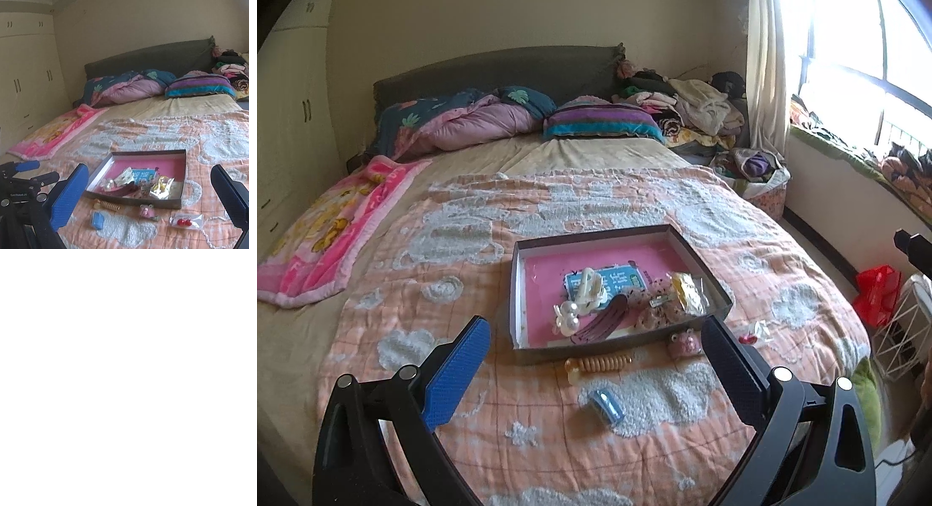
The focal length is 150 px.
- camera to the spot at pixel column 55, row 11 distance pls
Options: 2.4 m | 1.6 m | 3.6 m
- 2.4 m
- Is the amber spiral clip @ column 106, row 205 nearer to the point the photo was taken from than the spot at pixel column 185, row 86?
Options: No | Yes
- Yes
- Find the distance between the pink floor @ column 175, row 159 and the small blue clip @ column 97, row 219.
Options: 0.3 m | 0.1 m | 0.2 m
- 0.3 m
- Estimate depth: the small blue clip @ column 97, row 219. No need to be exact.
- 0.3 m
- Looking at this photo, what's the depth of the pink floor @ column 175, row 159?
Options: 2.2 m | 1.0 m | 0.5 m | 4.6 m
- 0.5 m
- For this image, is the pink animal clip @ column 147, row 210 less than 0.5 m away from the camera?
Options: No | Yes
- Yes
